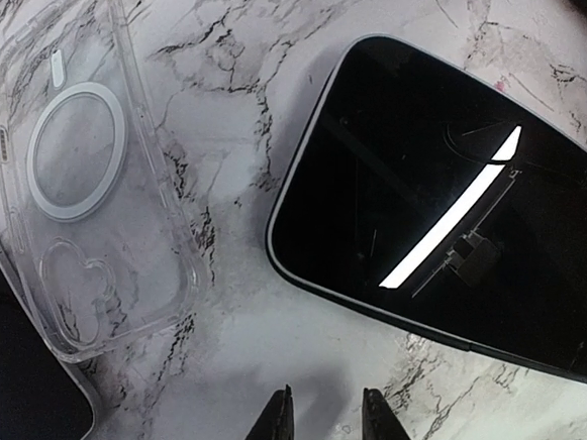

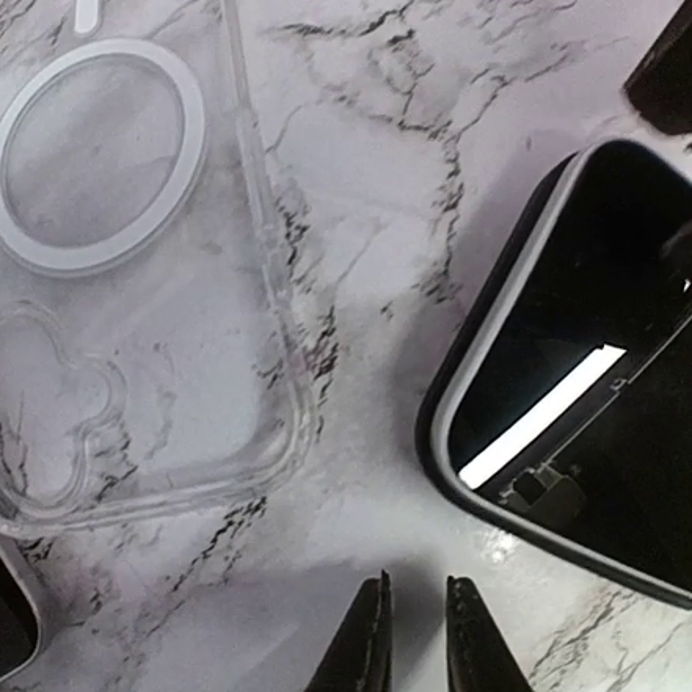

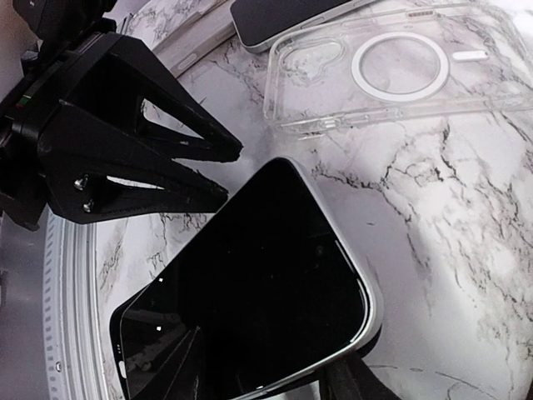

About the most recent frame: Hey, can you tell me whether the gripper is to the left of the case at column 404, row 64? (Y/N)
Y

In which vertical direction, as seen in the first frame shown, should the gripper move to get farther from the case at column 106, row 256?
down

